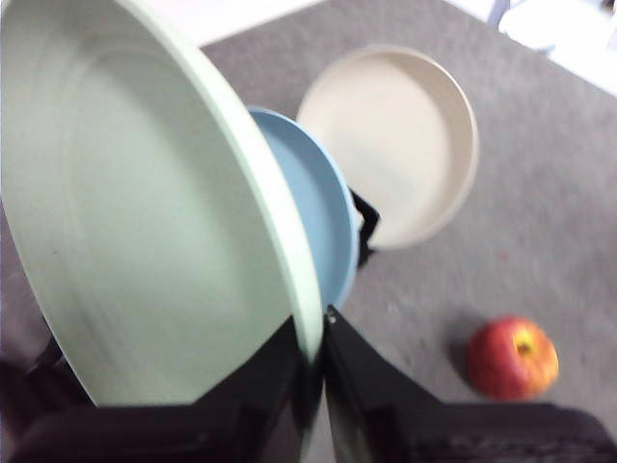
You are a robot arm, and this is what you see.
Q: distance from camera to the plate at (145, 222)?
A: 17 cm
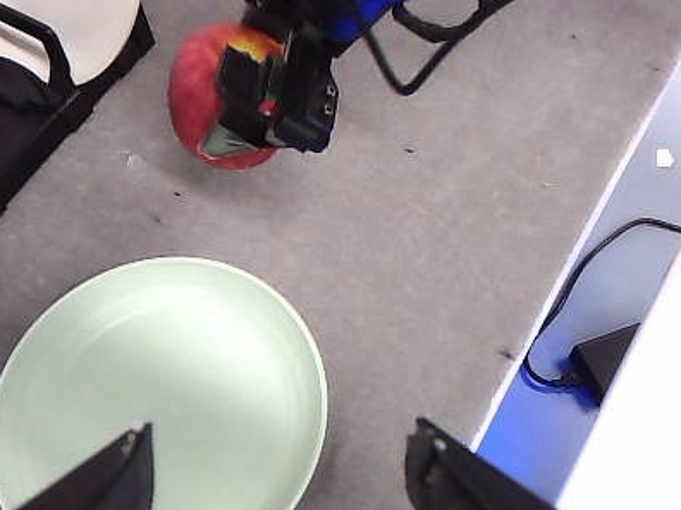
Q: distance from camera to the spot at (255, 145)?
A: 45 cm
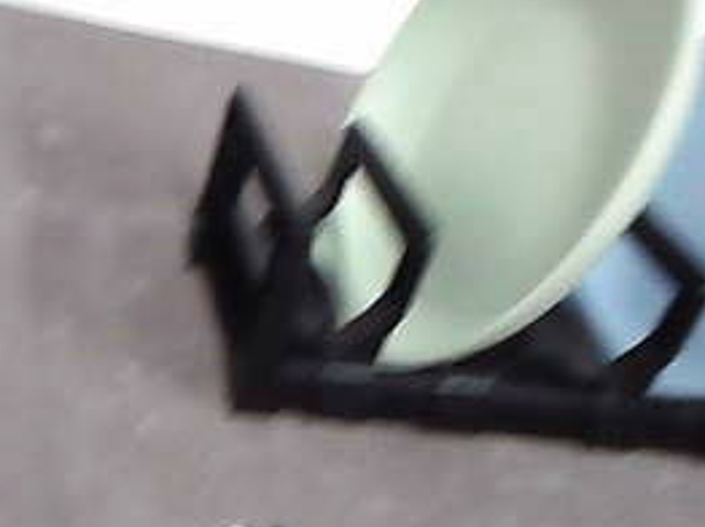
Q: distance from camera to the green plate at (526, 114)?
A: 50 cm
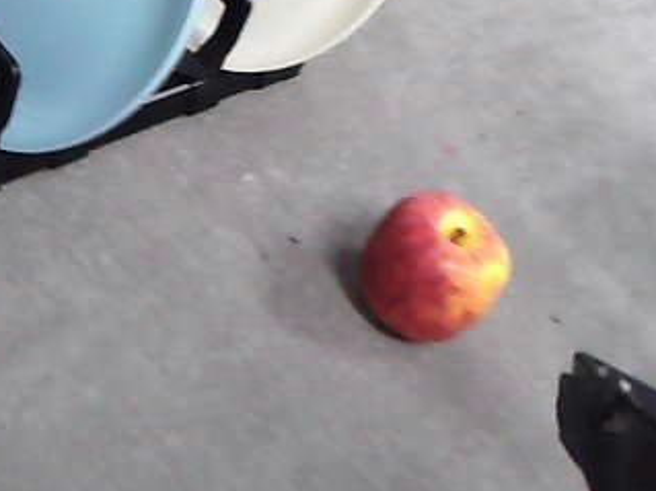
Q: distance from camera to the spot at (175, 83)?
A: 53 cm
